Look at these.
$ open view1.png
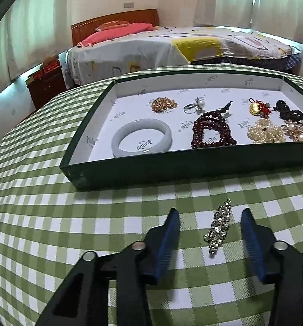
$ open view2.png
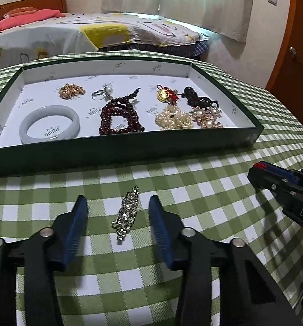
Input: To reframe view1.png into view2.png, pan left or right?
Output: right
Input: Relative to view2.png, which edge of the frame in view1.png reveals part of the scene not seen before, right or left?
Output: left
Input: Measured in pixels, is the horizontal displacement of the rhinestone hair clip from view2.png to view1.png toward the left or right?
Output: right
